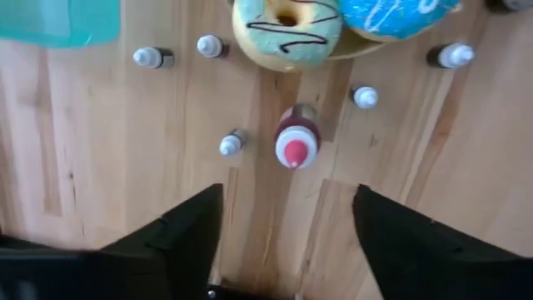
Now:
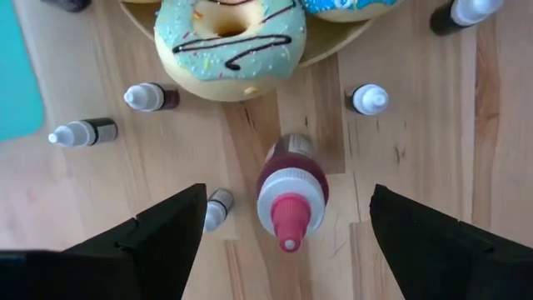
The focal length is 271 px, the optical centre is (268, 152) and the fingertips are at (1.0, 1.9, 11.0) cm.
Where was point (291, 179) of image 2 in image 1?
[302, 133]
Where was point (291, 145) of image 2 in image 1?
[303, 112]
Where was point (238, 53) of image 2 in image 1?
[290, 41]
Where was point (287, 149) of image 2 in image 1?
[301, 114]
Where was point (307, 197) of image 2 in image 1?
[309, 147]
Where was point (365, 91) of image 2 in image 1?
[364, 90]
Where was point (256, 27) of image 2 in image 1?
[306, 25]
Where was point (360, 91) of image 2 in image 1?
[361, 89]
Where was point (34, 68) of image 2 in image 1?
out of view
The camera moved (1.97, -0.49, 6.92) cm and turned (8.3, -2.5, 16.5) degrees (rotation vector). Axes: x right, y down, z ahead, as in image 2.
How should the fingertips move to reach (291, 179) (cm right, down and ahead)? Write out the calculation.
In image 1: (302, 133)
Lens distortion: small
With the camera's turn undone = (302, 133) rotated by (-8.3, 2.5, -16.5) degrees = (313, 161)
Parallax in x = 313 - 291 = 22 px
Pixels from centre = 313 - 268 = 45 px
Depth = (focal length * move right - pixels from centre * move ahead) / parallax = (271 * 1.97 - 45 * 6.92) / 22 = (533.87 - 311.4) / 22 = 222.47 / 22 = 10.1 cm
Right of the camera = (x - centre x) * depth / focal length = (291 - 268) * 10.1 / 271 = 0.9 cm
Down from the camera = (y - centre y) * depth / focal length = (179 - 152) * 10.1 / 271 = 1.0 cm
From the fingertips = (right, down, depth) - fingertips = (0.9, 1.0, 10.1) - (1.0, 1.9, 11.0) = (-0.1, -0.9, -0.9) cm
Would closing now pinch that exact spot? maybe
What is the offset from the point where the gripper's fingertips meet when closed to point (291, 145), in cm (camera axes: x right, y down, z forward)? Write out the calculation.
In image 1: (303, 112)
Lens distortion: small, but there's too little parallax to triangulate reliably
Estimated depth ~ 15.2 cm
Right of the camera = (x - centre x) * depth / focal length = (291 - 268) * 15.2 / 271 = 1.3 cm
Down from the camera = (y - centre y) * depth / focal length = (145 - 152) * 15.2 / 271 = -0.4 cm
From the fingertips = (right, down, depth) - fingertips = (1.3, -0.4, 15.2) - (1.0, 1.9, 11.0) = (0.3, -2.3, 4.2) cm
Would closing now pinch that exact spot? no
